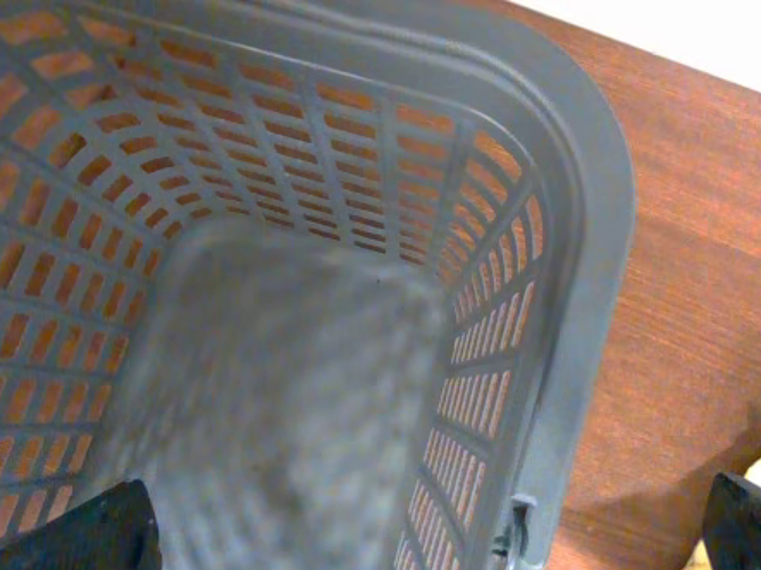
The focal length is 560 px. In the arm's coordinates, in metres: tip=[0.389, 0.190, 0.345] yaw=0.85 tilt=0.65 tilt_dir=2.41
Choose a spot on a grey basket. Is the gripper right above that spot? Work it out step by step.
Grey basket: at (291, 195)
Where the gripper would land: (425, 441)
Error right in the picture ≈ -0.089 m
Error up in the picture ≈ 0.157 m
Picture right, in the arm's axes = (cos(yaw), sin(yaw)) = (cos(0.85), sin(0.85)) = (0.660, 0.751)
Picture up, in the arm's axes = (-sin(yaw), cos(yaw)) = (-0.751, 0.660)
Move = error right × picture right + error up × picture up = -0.089 × (0.660, 0.751) + 0.157 × (-0.751, 0.660) = (-0.177, 0.037) m
New position = tip + move = (0.389, 0.190) + (-0.177, 0.037) = (0.212, 0.227) m
Length of the move = √((-0.177)² + 0.037²) = 0.181 m
Lined up (within 0.02 m)? 0.181 ≥ 0.02, so no
